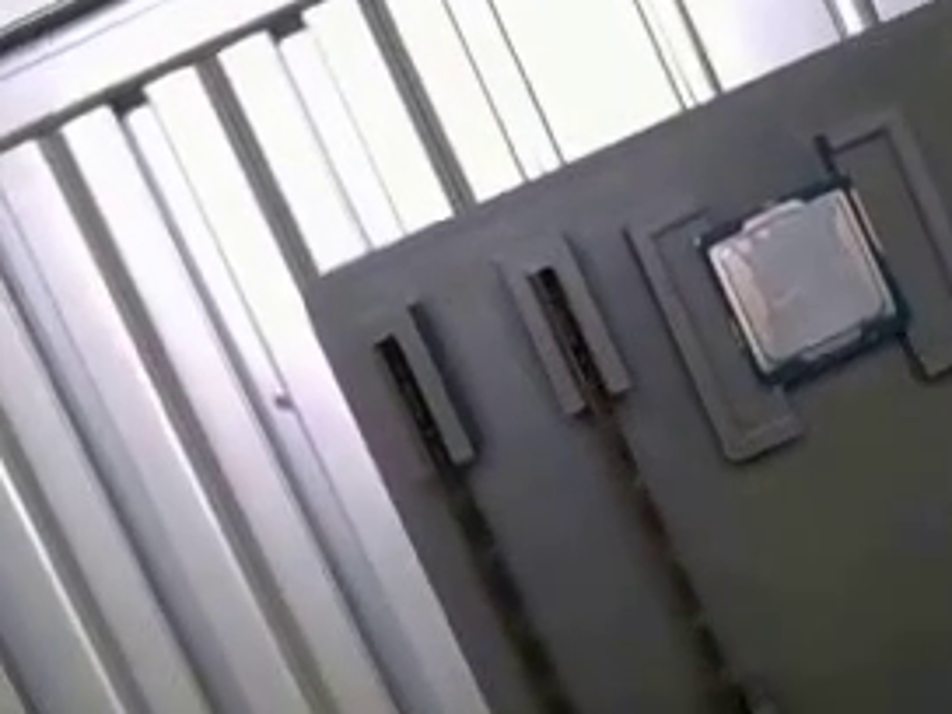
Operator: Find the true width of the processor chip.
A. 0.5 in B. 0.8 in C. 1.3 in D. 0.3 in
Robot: C
